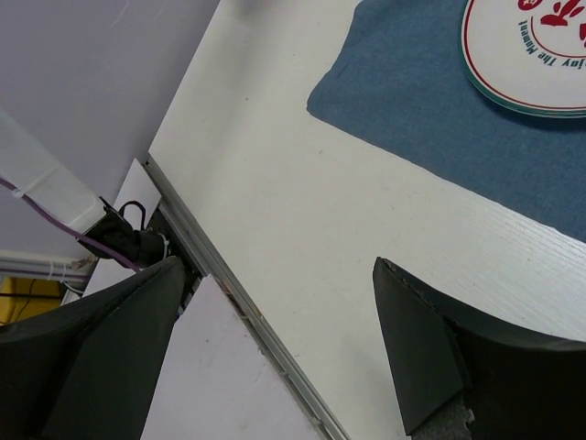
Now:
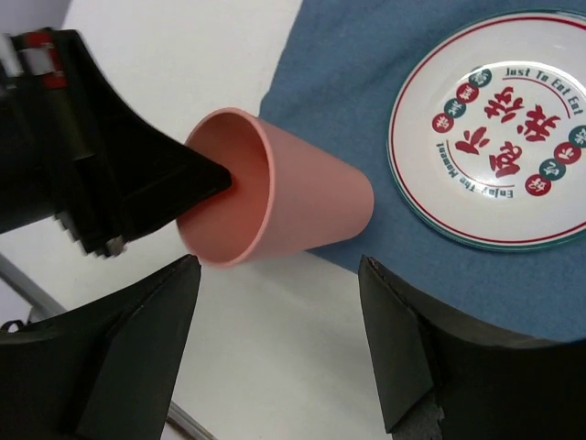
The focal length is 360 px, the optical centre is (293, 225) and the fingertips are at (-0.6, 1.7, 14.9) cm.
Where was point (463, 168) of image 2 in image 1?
[545, 42]
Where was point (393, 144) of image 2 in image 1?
[466, 31]
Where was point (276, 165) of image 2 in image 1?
out of view
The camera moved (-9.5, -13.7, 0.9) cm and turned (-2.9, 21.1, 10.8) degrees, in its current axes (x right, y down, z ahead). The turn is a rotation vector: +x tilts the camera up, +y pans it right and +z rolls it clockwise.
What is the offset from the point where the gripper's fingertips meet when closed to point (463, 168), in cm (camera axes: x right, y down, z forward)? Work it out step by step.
Match in image 1: (545, 42)
Lens distortion: small
With the camera's turn undone = (545, 42) rotated by (2.9, -21.1, -10.8) degrees = (353, 20)
Shift in y = 20 − 168 = -148 px
Pixels from centre = 20 − 225 = -205 px
Depth = (focal length × move down − pixels from centre × move ahead) / shift = (360 × (-13.7) − (-205) × 0.9) / (-148) = (-4932 − (-184.5)) / (-148) = -4747.5 / (-148) = 32.1 cm
Right of the camera ≈ 15.3 cm
Down from the camera ≈ -5.2 cm
Offset = (right, down, depth) − fingertips = (15.3, -5.2, 32.1) − (-0.6, 1.7, 14.9) = (15.9, -6.9, 17.2) cm
Would closing now pinch that exact spot? no
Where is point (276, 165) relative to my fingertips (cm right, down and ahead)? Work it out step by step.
Match in image 1: out of view, so can't triangulate
Estimated depth ≈ 17.5 cm
Right of the camera = (x − centre x) × depth / focal length = (276 − 293) × 17.5 / 360 = -0.8 cm
Down from the camera = (y − centre y) × depth / focal length = (165 − 225) × 17.5 / 360 = -2.9 cm
Offset = (right, down, depth) − fingertips = (-0.8, -2.9, 17.5) − (-0.6, 1.7, 14.9) = (-0.2, -4.6, 2.6) cm
Would closing now pinch that exact spot? no
